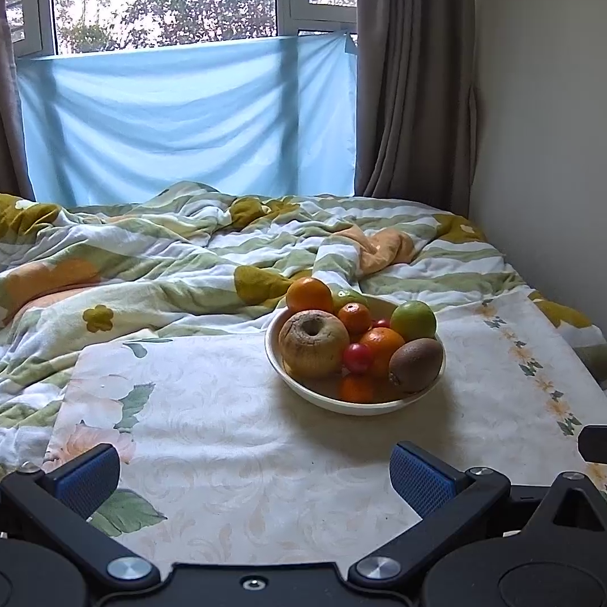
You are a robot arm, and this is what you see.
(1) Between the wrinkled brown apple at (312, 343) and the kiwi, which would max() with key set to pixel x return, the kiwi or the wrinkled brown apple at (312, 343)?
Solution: The kiwi.
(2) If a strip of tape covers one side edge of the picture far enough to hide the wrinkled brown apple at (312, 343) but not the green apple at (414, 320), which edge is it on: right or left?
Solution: Left.
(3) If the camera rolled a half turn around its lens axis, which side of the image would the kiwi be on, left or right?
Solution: Left.
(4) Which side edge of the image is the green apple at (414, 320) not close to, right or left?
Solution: Left.
